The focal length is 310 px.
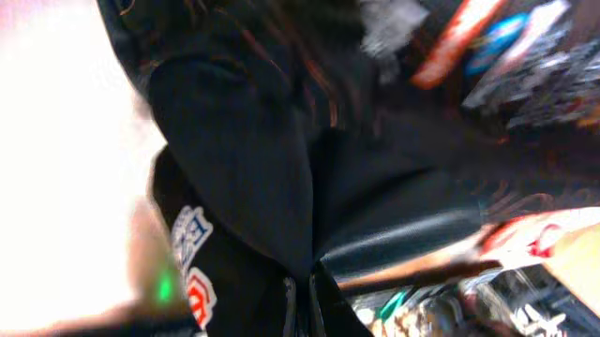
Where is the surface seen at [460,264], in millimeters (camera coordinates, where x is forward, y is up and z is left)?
(557, -176, -291)

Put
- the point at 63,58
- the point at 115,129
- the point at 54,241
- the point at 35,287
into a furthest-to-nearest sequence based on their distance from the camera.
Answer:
the point at 35,287, the point at 54,241, the point at 115,129, the point at 63,58

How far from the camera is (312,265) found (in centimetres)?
8.9

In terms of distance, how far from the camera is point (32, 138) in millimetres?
171

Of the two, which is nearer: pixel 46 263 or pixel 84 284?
pixel 46 263

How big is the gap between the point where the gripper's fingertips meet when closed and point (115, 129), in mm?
156

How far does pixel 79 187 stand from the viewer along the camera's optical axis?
0.201 metres

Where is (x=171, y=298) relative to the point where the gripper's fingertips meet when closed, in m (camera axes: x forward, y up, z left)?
(0.228, -0.105, 0.140)

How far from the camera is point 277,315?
0.062 meters

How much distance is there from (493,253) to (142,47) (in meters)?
0.660

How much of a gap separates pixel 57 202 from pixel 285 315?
214 mm

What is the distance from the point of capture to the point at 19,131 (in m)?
0.166

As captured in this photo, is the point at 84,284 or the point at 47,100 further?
the point at 84,284

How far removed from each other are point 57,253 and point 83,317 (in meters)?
0.105

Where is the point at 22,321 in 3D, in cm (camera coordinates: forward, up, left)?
(26.6, -13.5, 24.8)

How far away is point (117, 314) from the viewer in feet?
1.016

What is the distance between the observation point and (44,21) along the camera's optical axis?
14.0 cm

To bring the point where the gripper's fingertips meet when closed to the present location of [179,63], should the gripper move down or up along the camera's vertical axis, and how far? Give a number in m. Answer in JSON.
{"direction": "up", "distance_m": 0.090}

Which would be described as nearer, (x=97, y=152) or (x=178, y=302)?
(x=97, y=152)

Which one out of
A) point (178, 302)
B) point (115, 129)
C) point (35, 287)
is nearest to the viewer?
point (115, 129)

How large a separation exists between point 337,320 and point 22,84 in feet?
0.624

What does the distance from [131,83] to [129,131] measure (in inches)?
1.32

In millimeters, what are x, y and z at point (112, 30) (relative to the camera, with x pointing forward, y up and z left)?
(150, 69, 95)

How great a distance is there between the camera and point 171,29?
0.156 metres

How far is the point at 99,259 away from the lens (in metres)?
0.251

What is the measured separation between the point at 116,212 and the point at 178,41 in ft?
0.460
